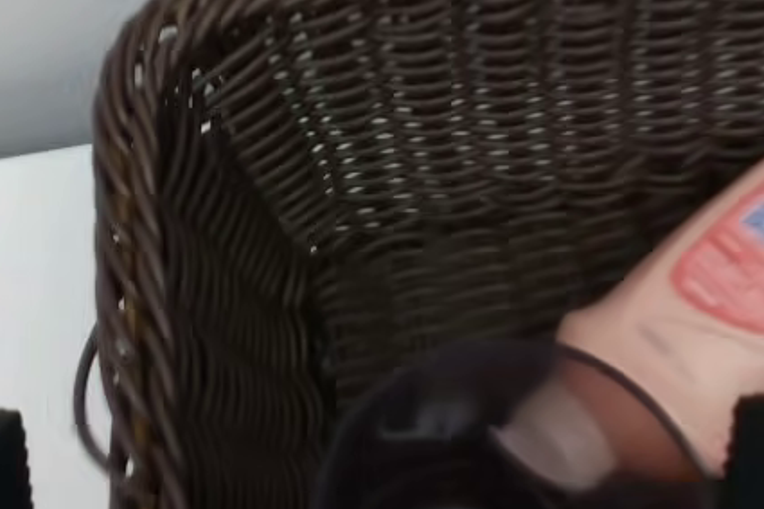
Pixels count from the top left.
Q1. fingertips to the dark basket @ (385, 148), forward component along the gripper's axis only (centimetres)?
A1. Approximately 16.6 cm.

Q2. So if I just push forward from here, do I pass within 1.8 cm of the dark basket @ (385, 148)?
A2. no

